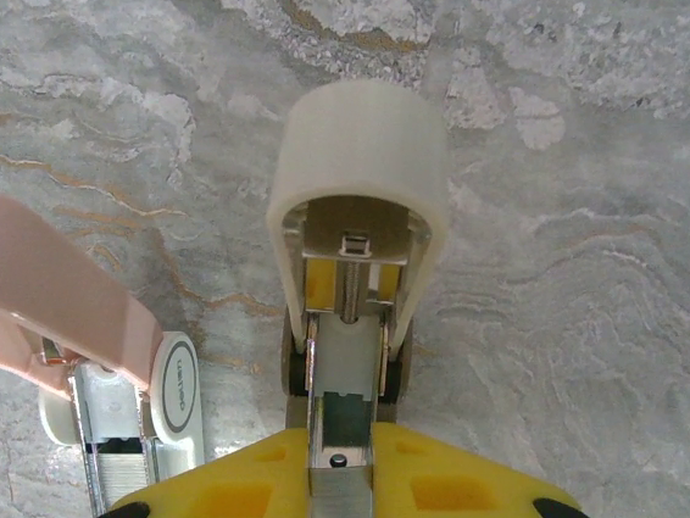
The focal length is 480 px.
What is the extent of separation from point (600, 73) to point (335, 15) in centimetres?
6.6

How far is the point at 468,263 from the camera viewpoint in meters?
0.12

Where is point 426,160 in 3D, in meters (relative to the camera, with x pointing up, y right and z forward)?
(0.011, 0.009, 0.053)

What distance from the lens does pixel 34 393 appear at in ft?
0.41

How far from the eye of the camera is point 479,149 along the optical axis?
4.69 inches

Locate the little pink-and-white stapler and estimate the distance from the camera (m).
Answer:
(48, 276), 0.068 m

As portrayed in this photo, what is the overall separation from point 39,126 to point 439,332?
11.6 centimetres

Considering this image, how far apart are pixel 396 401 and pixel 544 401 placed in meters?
0.05

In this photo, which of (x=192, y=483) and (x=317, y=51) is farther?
(x=317, y=51)

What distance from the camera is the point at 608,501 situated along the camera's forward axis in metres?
0.12

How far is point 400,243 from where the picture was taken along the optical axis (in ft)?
0.20

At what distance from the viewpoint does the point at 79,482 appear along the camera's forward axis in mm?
127

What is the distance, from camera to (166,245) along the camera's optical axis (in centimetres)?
12.2

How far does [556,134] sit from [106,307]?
4.26 inches

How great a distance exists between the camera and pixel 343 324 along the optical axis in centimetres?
10.1

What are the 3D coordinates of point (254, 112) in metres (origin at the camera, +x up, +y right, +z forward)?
(0.037, -0.023, 0.119)

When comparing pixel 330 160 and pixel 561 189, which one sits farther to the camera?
pixel 561 189

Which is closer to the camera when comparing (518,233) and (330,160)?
(330,160)
